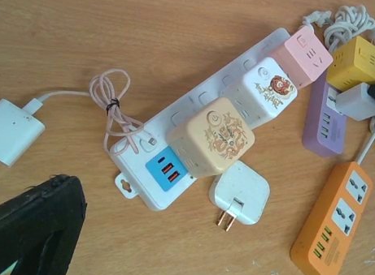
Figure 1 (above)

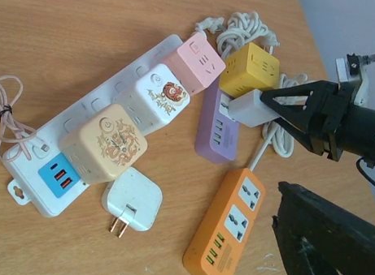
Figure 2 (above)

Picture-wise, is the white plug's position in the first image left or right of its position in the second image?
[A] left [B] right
[B]
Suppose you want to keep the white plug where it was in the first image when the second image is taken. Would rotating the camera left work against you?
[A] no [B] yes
[A]
